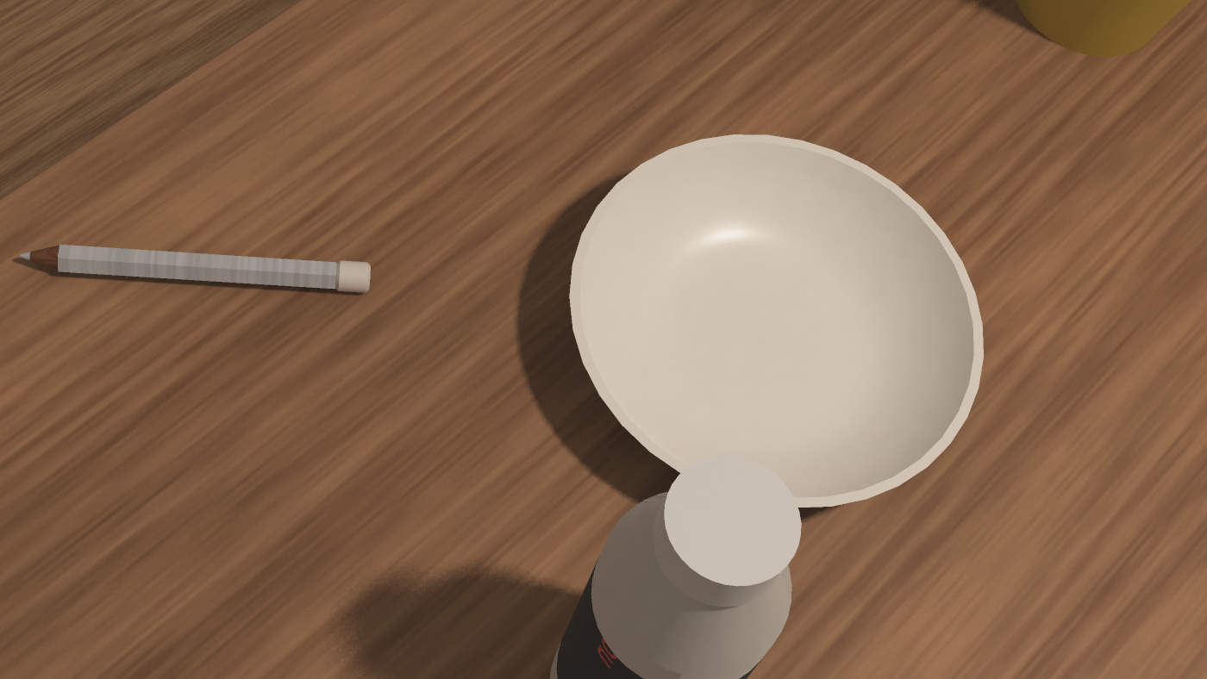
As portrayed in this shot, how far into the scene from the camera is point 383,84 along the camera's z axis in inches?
22.07

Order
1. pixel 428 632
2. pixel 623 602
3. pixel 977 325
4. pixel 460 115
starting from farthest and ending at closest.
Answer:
1. pixel 460 115
2. pixel 977 325
3. pixel 428 632
4. pixel 623 602

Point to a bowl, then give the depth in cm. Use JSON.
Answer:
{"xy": [778, 316], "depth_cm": 53.9}

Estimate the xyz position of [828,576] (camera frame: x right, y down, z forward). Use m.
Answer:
(0.065, 0.069, 0.505)

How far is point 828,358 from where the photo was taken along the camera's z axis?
53.5 cm

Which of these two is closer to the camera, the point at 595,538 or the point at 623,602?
the point at 623,602

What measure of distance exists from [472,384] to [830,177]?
13.1 centimetres

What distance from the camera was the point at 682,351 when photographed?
0.528 metres

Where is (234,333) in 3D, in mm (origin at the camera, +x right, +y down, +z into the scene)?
(-108, -2, 511)

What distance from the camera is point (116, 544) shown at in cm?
47.6

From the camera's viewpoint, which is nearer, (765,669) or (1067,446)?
(765,669)

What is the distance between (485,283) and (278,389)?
72 mm

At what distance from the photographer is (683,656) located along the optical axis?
15.41 inches

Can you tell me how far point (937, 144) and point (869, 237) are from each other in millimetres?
59

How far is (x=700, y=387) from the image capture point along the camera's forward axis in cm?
52.3

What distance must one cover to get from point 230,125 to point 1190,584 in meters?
0.324

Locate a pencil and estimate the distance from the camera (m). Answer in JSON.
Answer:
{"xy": [204, 267], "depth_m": 0.510}

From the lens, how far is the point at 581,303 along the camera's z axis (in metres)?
0.506

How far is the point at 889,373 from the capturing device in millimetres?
533
